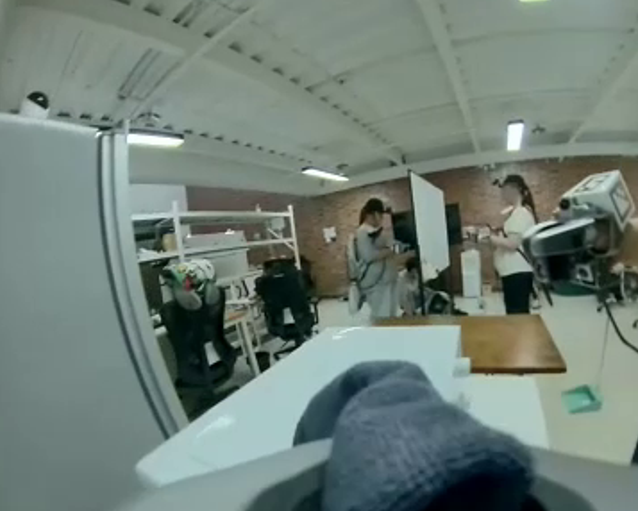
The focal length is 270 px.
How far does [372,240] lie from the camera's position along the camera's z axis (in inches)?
98.39

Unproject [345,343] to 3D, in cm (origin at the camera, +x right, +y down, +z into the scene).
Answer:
(4.5, 16.1, 47.5)

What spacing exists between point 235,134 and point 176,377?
295.1 cm

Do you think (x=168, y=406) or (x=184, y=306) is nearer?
(x=168, y=406)

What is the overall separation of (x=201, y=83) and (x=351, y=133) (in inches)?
71.83

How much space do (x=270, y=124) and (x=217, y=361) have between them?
2792mm

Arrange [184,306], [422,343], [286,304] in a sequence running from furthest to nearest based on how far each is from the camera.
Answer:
1. [286,304]
2. [184,306]
3. [422,343]

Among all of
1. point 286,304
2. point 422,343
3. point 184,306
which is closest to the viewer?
point 422,343

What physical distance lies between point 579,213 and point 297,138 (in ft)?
13.266

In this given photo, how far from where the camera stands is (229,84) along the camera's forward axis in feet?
8.027

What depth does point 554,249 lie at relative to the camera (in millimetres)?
236

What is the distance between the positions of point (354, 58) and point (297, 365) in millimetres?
2627

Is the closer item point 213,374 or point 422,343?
point 422,343

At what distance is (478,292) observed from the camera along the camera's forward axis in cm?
400.8

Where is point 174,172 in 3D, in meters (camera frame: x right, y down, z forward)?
(-1.868, -1.075, 3.465)

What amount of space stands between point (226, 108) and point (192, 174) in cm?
117.5

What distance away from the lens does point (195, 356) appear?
1827 mm

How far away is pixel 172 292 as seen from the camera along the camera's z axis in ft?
5.657

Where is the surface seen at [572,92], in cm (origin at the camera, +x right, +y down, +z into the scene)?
(273.0, -211.2, 207.1)

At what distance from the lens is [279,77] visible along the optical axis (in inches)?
93.55

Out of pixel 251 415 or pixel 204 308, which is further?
pixel 204 308

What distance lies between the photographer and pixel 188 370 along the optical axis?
178.2 cm

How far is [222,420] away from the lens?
29.3 cm
